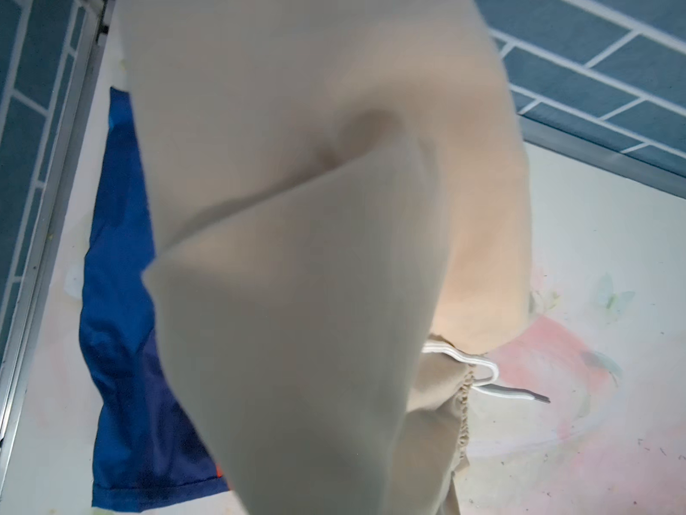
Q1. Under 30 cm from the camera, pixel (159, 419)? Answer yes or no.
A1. yes

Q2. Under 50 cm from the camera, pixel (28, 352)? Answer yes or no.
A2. yes

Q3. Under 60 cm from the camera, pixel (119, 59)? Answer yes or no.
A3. yes

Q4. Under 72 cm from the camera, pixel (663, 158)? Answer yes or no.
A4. yes

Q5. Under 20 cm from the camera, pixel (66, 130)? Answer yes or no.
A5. no

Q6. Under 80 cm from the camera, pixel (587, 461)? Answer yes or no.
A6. yes

